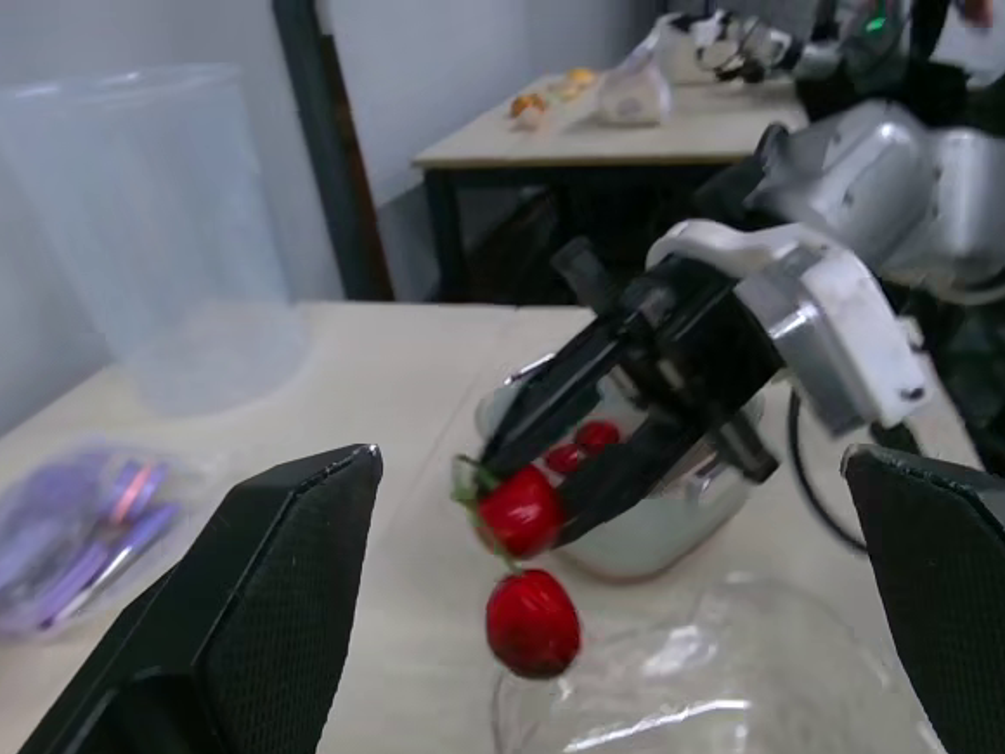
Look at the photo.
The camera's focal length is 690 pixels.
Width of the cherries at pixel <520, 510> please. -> 2.4 centimeters wide.
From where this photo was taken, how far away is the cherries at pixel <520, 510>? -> It's 19.6 centimeters away.
